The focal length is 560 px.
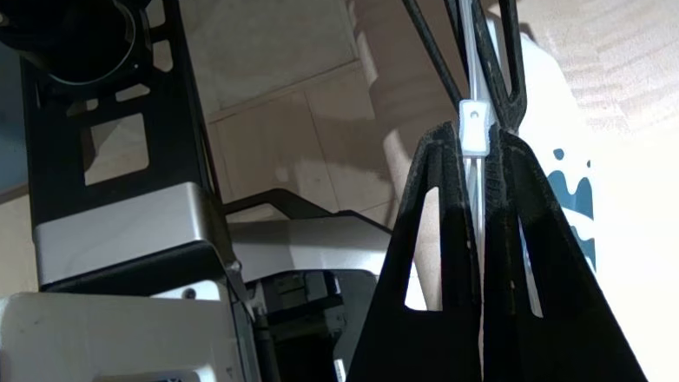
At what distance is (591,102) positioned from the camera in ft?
0.92

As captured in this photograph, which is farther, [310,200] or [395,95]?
[310,200]

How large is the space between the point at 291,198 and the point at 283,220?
0.04 meters

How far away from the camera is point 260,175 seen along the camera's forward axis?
1.16 metres

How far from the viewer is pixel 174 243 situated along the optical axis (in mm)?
471

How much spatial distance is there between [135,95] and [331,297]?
43.3 centimetres

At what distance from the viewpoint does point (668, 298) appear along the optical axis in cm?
25.0

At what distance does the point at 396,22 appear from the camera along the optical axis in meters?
0.33

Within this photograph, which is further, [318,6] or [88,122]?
[318,6]

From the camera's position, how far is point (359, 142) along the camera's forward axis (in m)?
1.10

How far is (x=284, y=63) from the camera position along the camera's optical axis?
120.6 cm

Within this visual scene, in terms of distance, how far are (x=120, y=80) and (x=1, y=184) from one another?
864 millimetres

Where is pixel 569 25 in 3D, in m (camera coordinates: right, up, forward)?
(0.129, 0.093, 0.295)

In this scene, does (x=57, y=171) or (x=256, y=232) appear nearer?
(x=57, y=171)

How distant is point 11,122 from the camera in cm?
106.7

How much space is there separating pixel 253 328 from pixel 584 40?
0.38 m

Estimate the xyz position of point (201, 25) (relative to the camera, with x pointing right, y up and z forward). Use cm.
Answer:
(-30.6, 37.5, 130.2)
